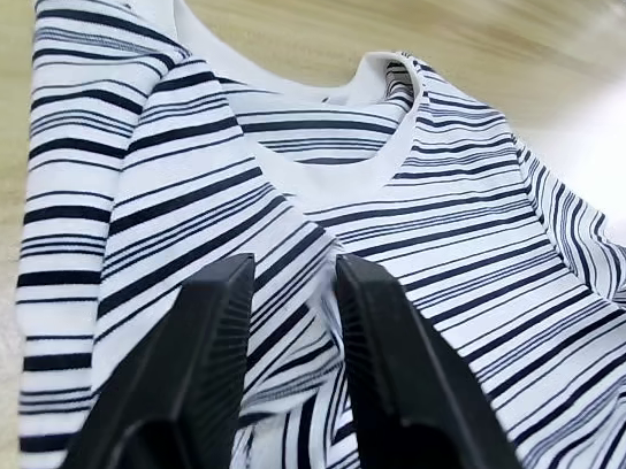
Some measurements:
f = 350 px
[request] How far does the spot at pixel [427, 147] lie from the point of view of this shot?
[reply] Approx. 20.5 centimetres
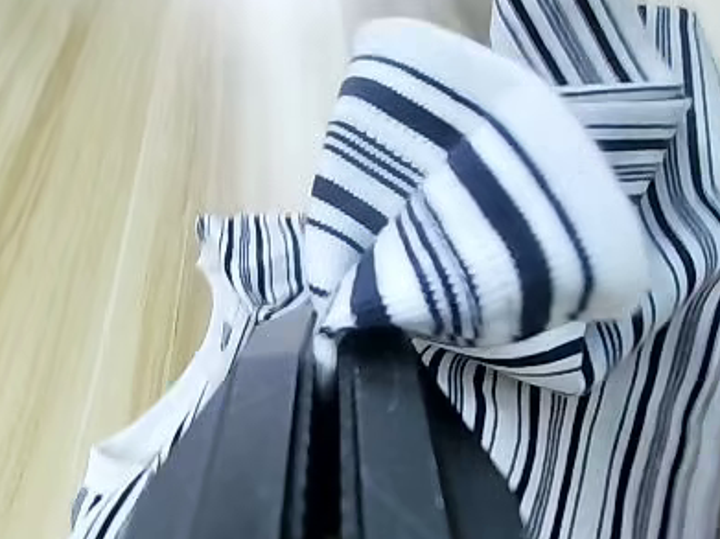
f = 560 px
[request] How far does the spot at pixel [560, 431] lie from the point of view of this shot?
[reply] Approx. 17.7 centimetres
